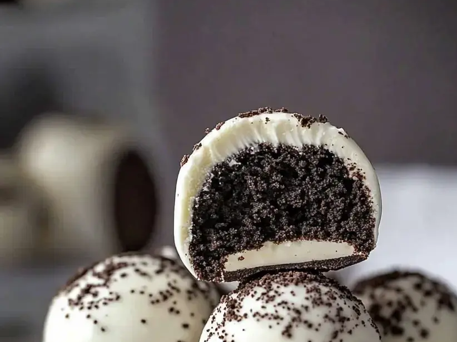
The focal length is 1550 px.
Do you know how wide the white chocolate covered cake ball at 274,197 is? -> 42 mm.
